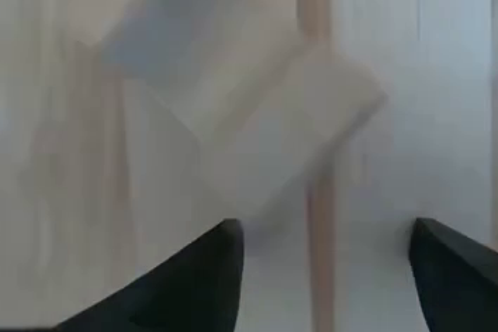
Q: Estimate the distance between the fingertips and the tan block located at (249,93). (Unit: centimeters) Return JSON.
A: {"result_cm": 3.9}
